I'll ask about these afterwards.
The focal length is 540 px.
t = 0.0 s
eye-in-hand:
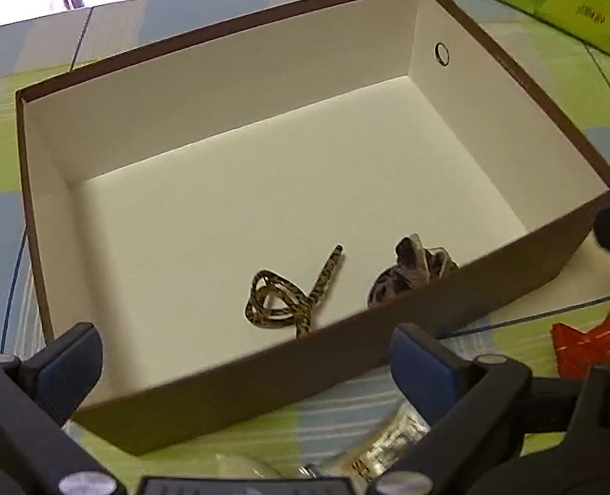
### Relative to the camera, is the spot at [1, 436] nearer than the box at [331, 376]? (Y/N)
Y.

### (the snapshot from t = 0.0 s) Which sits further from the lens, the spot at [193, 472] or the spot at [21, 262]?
The spot at [21, 262].

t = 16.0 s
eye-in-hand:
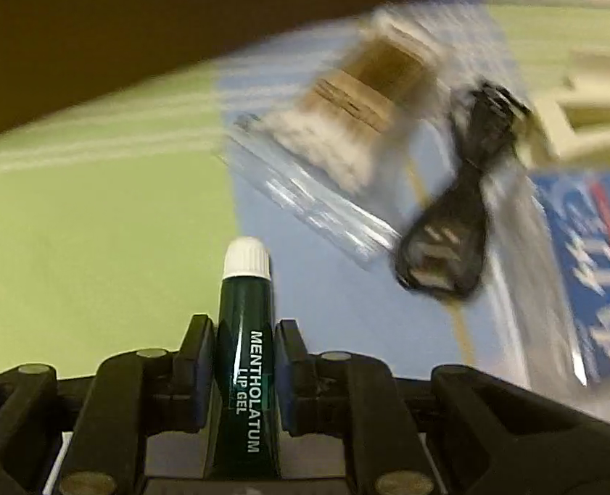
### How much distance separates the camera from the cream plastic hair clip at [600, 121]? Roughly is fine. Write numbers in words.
Twenty-one centimetres.

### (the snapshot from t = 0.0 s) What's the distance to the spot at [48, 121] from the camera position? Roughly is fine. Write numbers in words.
Thirty-seven centimetres.

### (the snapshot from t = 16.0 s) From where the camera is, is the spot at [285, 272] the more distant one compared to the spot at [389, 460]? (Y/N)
Y.

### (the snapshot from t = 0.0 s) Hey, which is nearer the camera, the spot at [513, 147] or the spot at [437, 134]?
The spot at [513, 147].

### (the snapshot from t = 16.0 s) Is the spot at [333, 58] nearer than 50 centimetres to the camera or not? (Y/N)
Y.

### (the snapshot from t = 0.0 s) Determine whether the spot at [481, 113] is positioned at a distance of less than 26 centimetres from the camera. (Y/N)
N.

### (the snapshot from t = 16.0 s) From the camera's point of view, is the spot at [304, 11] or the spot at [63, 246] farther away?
The spot at [304, 11].

